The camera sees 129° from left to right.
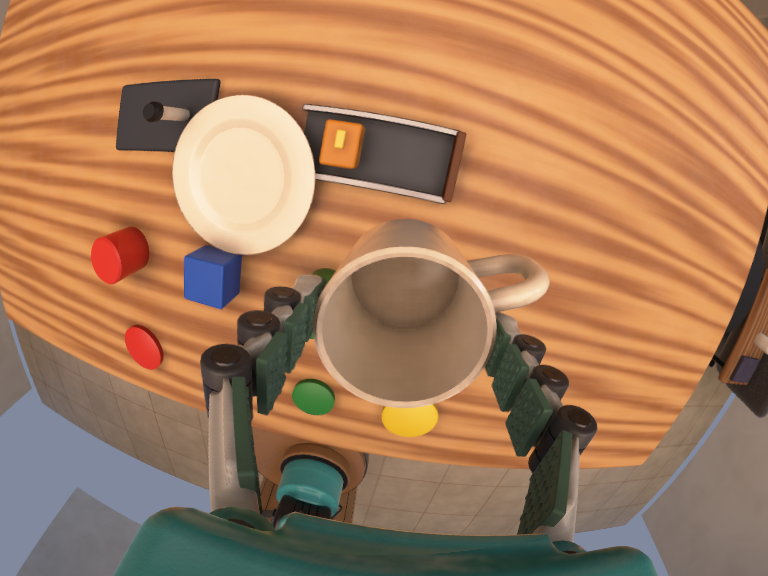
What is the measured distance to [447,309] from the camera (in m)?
0.217

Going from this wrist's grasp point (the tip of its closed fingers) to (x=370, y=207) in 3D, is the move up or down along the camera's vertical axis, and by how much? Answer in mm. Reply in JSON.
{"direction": "up", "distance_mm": 113}

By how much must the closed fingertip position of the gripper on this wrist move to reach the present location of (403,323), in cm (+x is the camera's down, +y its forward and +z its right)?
(0.5, 7.7, 0.4)

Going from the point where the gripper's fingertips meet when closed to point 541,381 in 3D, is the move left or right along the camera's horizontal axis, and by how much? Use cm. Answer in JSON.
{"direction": "right", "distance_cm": 4.5}

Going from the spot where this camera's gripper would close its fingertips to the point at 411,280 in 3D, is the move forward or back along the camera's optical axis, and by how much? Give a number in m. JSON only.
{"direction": "forward", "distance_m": 0.065}

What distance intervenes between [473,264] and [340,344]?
88mm

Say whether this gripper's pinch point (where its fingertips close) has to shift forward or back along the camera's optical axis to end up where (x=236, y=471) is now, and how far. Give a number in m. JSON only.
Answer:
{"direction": "back", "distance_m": 0.092}

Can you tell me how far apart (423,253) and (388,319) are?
0.334 ft

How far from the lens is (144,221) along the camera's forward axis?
40.9 cm

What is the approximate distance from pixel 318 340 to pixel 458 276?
104 mm

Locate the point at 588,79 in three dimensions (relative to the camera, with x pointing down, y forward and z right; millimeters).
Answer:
(-257, 311, 252)

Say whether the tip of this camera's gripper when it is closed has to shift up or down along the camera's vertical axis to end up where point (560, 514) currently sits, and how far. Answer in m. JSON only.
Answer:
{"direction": "down", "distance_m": 0.032}

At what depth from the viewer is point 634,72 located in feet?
0.972

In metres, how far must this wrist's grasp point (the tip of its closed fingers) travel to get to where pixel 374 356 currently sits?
0.046

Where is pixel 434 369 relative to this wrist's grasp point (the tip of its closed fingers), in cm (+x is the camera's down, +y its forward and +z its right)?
(2.5, 2.7, 1.7)

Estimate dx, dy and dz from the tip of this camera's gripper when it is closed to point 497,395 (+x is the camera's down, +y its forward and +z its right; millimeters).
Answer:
(25, -19, 37)

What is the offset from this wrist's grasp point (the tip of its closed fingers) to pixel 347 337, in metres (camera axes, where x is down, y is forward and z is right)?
(0.008, 0.032, -0.029)

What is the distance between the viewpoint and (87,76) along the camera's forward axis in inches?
12.65

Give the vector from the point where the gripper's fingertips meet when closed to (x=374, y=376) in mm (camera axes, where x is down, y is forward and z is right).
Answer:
(27, 23, -14)

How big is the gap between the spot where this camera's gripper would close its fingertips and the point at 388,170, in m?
0.272
